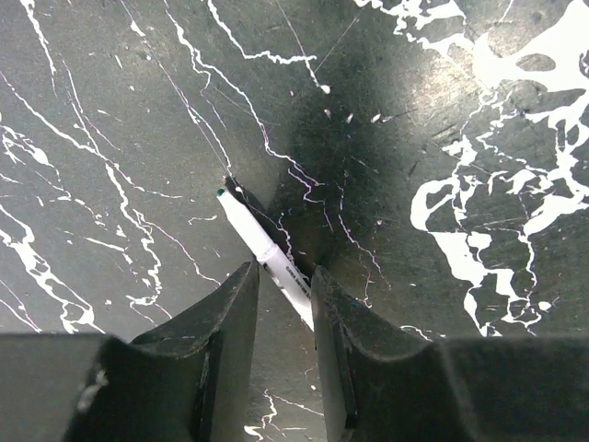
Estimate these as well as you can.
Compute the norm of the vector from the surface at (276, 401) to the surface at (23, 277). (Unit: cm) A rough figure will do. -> About 16 centimeters
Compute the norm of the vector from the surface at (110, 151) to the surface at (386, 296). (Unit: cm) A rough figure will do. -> About 12 centimeters
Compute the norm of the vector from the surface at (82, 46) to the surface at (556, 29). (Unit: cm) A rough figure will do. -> About 13 centimeters
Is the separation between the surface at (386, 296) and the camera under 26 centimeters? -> Yes
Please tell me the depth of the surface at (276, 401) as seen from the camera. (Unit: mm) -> About 215 millimeters
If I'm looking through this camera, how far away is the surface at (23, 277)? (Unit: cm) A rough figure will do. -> About 19 centimeters
